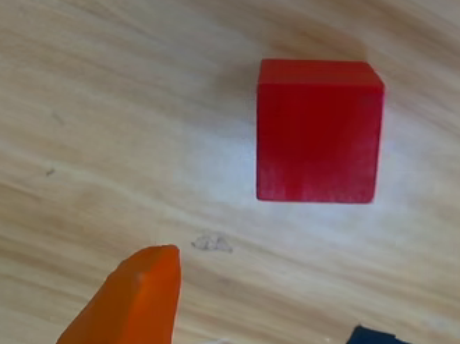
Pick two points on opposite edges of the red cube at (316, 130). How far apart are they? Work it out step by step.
Actual size ≈ 3.9 cm
Endpoints: (257, 129), (381, 133)
Size in the image = √((381 - 257)² + (133 - 129)²) = 124 px
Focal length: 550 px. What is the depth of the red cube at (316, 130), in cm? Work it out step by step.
Depth = focal length × actual size / size in the image = 550 × 3.9 / 124 = 17.3 cm
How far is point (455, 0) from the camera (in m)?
0.194
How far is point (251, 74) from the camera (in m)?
0.205
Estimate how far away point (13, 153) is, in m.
0.216
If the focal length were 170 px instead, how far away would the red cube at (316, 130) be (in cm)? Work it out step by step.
Depth = focal length × actual size / size in the image = 170 × 3.9 / 124 = 5.3 cm
